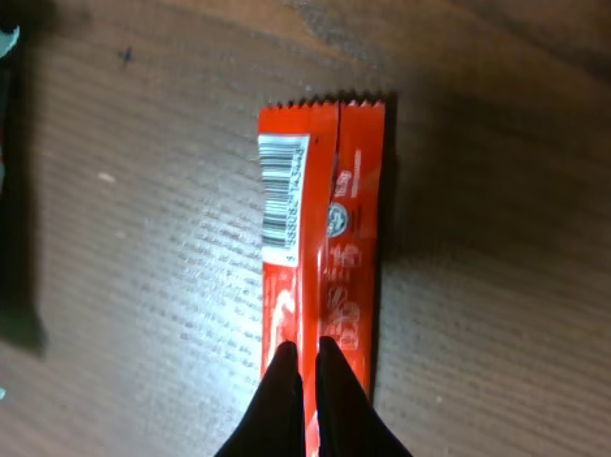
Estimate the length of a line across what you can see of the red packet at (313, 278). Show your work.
Physical span ≈ 3.0 cm
Opposite edges: (263, 278), (374, 278)
Span in the image = 374 - 263 = 111 px
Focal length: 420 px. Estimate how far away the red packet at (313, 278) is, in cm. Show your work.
Depth = focal length × physical span / span in the image = 420 × 3.0 / 111 = 11.4 cm
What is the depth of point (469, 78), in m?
0.10
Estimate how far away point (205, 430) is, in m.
0.14
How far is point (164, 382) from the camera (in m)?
0.14
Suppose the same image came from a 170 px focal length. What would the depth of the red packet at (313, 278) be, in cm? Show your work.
Depth = focal length × physical span / span in the image = 170 × 3.0 / 111 = 4.6 cm
